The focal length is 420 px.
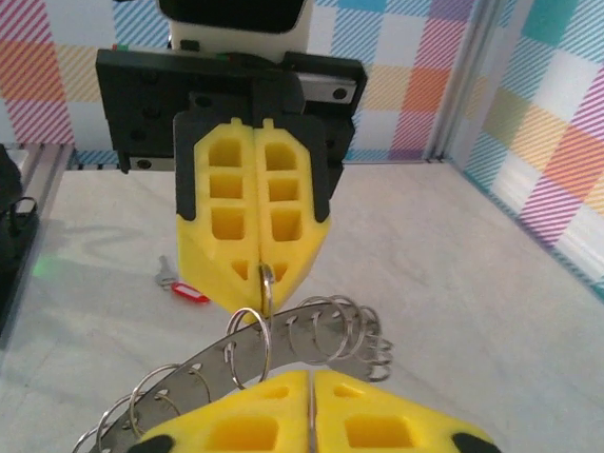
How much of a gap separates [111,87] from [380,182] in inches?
25.06

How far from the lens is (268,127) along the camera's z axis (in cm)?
14.1

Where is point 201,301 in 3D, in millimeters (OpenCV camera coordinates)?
(-111, 83, 457)

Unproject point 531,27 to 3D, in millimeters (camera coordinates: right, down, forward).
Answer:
(387, -334, 694)

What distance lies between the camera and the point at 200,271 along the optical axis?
0.133 m

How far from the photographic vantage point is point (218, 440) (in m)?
0.068

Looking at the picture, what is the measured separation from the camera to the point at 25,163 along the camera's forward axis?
642 millimetres

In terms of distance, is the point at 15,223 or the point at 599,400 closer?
the point at 599,400

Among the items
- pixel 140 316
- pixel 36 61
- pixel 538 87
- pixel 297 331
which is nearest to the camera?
pixel 297 331

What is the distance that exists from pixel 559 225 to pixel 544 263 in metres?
0.088

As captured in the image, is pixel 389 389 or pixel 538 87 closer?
pixel 389 389

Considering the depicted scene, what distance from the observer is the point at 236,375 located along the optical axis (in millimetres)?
122

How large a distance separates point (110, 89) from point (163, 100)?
18mm

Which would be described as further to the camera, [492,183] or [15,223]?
[492,183]

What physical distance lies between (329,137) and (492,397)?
0.360 m

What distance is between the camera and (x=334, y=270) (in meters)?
0.536

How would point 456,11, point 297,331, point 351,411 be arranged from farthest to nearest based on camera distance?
1. point 456,11
2. point 297,331
3. point 351,411

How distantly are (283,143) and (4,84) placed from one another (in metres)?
0.685

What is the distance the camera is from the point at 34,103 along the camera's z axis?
656 millimetres

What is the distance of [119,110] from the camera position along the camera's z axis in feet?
0.491

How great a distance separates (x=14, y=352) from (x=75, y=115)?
0.437 metres

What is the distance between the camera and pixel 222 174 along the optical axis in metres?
0.133

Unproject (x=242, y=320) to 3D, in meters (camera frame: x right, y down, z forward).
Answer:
(-0.019, 0.031, 0.133)
